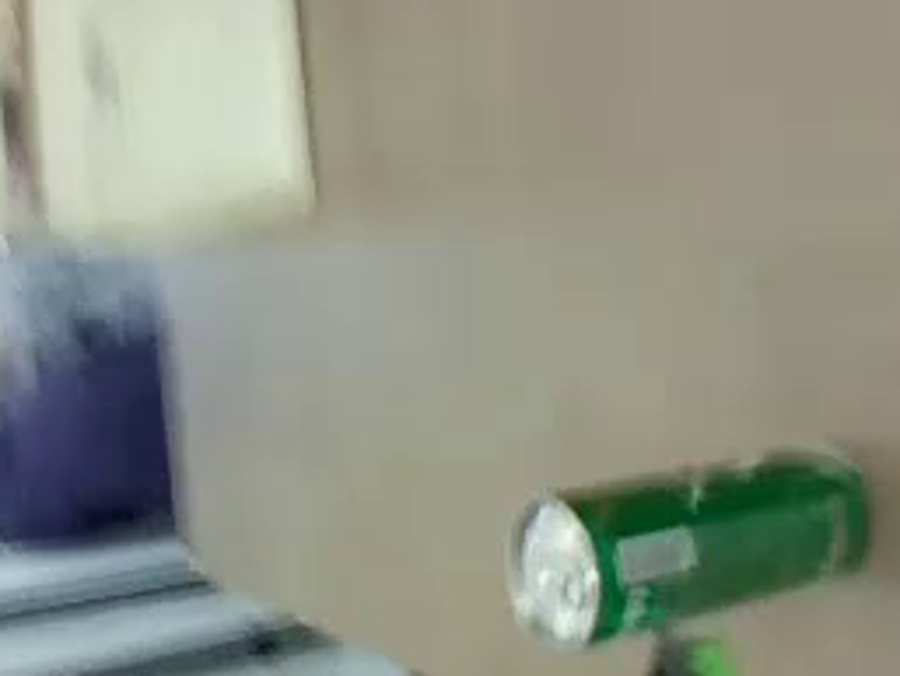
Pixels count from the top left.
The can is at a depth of 0.397 meters.
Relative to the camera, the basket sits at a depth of 0.841 meters.
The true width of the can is 0.047 meters.
